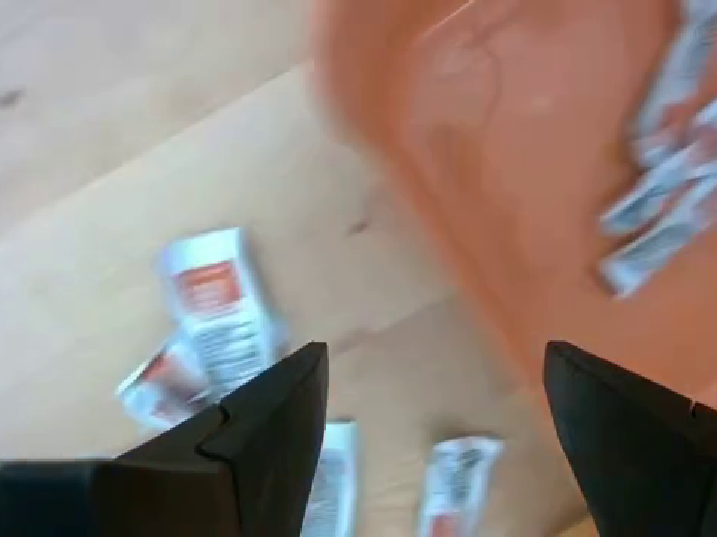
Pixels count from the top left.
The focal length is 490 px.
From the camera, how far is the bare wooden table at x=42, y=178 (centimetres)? 17.2 cm.
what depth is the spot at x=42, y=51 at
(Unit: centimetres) 16.3 cm.
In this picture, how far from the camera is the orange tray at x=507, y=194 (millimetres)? 168 mm.
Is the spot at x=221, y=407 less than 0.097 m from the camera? Yes.
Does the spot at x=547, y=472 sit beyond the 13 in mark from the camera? No.
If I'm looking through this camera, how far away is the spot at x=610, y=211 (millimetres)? 168 mm.
